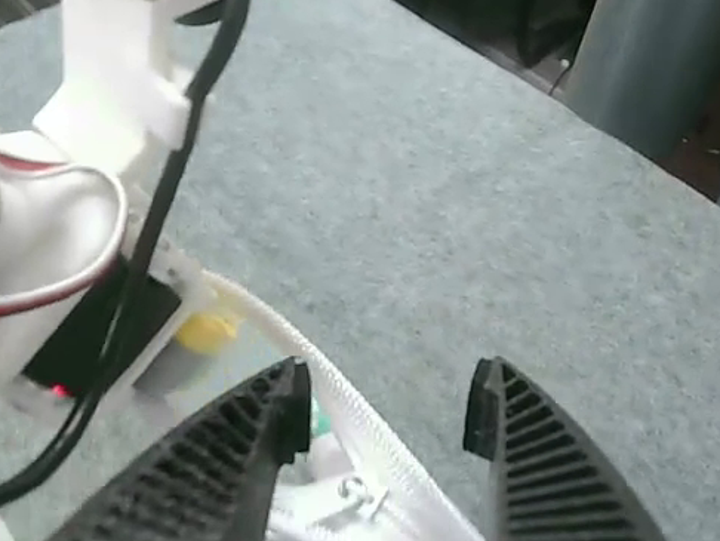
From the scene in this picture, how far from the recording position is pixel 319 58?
1.818ft

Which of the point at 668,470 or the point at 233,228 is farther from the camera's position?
the point at 233,228

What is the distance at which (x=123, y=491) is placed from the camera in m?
0.094

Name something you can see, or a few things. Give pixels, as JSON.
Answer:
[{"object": "white zipper band", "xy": [366, 442]}]

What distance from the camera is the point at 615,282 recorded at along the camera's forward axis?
429 mm

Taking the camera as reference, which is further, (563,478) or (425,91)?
(425,91)

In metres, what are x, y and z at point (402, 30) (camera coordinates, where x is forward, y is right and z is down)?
(0.580, 0.036, -0.207)

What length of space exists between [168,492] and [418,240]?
359 millimetres

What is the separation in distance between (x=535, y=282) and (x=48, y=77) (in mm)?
402

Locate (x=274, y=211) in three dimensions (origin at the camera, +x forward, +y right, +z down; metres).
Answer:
(0.454, -0.058, -0.040)

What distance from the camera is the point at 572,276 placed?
0.430 metres

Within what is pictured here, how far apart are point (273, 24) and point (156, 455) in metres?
0.537

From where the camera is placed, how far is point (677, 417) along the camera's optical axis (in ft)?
1.233

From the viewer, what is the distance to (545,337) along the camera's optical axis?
0.403 metres

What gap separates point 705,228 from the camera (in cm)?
45.8

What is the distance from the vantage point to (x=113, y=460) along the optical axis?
354 millimetres

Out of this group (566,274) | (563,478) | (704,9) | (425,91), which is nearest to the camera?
(563,478)

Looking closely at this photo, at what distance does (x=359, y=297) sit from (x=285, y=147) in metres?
0.141
